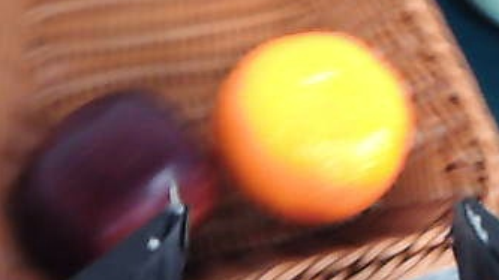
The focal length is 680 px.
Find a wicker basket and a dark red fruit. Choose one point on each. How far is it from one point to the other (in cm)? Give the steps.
Wicker basket: at (47, 15), depth: about 31.4 cm
Dark red fruit: at (96, 180), depth: about 21.8 cm
Difference in the image plane: about 8.1 cm
Depth difference = 31.4 - 21.8 = 9.6 cm
Distance = sqrt(difference in the image plane^2 + depth difference^2) = sqrt(8.1^2 + 9.6^2) = 12.6 cm
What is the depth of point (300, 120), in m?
0.245
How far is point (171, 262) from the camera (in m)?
0.111
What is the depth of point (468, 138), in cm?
26.8
